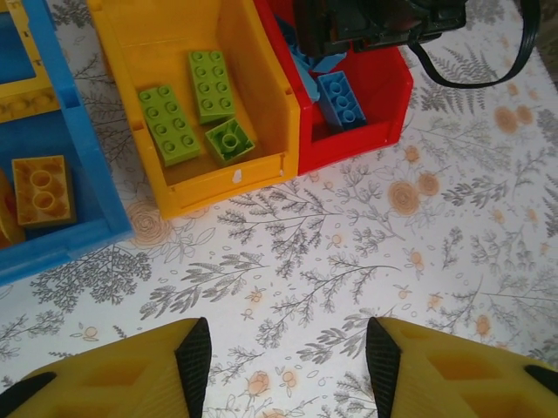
1. Suppose the camera faces due south. Is the orange-yellow studded plastic brick located at (41, 178) on the east or west side of the lime green studded brick located at (173, 135)? Return JSON.
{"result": "east"}
2. Would shifting the orange-yellow studded plastic brick located at (41, 178) a little to the left in the picture bring it closer to the lime green studded brick located at (173, 135) there? Return JSON.
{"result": "no"}
3. Suppose the photo fades out column by column, beginning on the right. Is the yellow bin located at (148, 37) gone before the middle of the picture? Return JSON.
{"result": "no"}
